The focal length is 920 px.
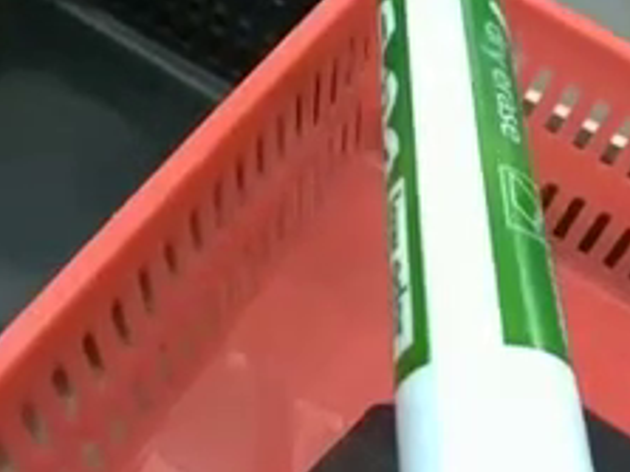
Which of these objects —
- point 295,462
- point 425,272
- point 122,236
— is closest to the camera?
point 425,272

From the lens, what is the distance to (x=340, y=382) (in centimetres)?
19.5

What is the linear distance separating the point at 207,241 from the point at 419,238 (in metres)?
0.080

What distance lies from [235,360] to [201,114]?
0.067m

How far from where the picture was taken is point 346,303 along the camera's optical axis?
0.205 meters

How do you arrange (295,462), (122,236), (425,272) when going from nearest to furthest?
1. (425,272)
2. (122,236)
3. (295,462)

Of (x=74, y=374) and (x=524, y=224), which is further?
(x=74, y=374)

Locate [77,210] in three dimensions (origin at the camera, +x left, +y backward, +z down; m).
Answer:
(0.052, -0.208, -0.005)

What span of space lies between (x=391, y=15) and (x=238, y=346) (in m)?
0.097

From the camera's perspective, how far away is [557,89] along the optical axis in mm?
198

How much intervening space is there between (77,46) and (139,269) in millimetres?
105

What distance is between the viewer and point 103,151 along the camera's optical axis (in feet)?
0.716

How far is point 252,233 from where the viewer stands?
183mm

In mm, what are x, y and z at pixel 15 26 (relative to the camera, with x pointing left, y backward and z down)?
(73, -234, -51)

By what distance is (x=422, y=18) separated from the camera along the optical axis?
11.2cm

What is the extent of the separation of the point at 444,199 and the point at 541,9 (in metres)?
0.110

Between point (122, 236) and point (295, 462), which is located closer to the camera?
point (122, 236)

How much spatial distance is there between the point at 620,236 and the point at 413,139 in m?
0.127

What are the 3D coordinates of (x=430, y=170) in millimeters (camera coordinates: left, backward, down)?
(-12, -97, -7)

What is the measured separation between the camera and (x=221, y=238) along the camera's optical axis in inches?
6.75

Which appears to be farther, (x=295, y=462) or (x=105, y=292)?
(x=295, y=462)

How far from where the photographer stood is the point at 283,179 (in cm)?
18.6

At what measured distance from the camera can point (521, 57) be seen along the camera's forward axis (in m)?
0.197
